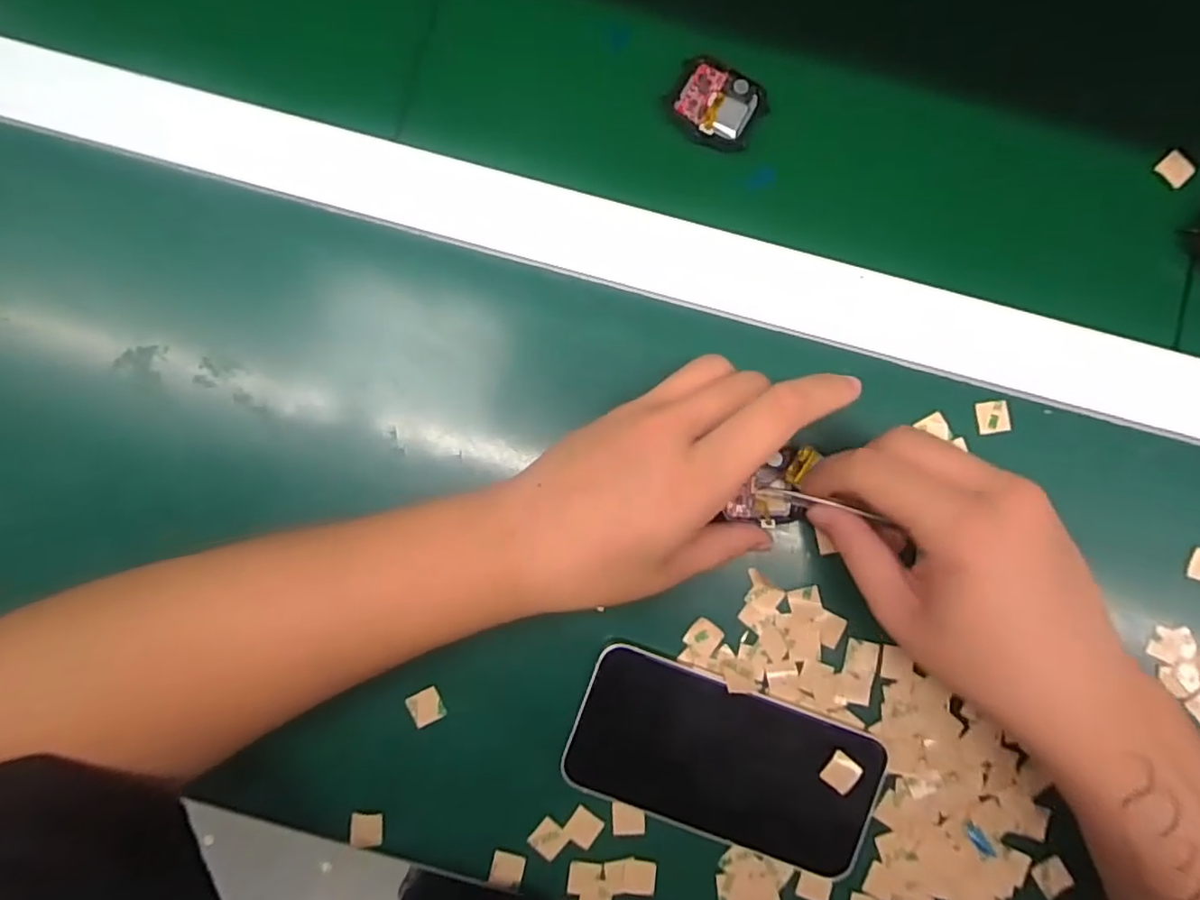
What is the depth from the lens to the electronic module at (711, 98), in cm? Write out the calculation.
Opposite edges: (682, 69), (766, 114)
True span parallel to the image plane ~ 4.8 cm
Span in pixels = sqrt((766 - 682)**2 + (114 - 69)**2) = 95 px
Focal length ~ 630 px
Distance = focal length * true span / span in pixels = 630 * 4.8 / 95 = 31.8 cm
